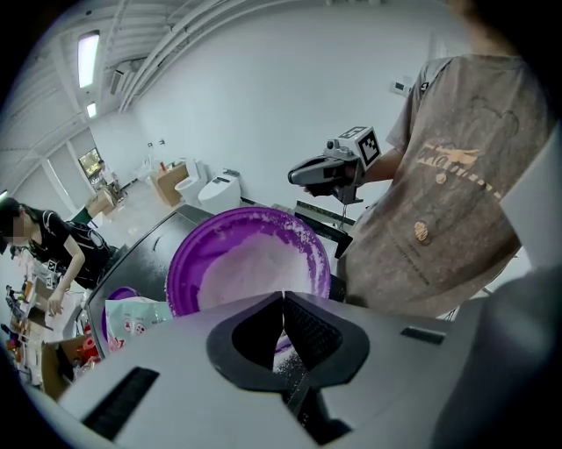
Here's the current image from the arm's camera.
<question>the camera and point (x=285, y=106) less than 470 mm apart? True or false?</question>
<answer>false</answer>
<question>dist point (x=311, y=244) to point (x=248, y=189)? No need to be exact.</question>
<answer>2067 mm</answer>
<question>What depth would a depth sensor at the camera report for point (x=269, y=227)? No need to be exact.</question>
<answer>185 mm</answer>
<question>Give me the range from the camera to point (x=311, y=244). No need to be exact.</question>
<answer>157 mm</answer>
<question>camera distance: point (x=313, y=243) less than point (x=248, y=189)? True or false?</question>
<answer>true</answer>
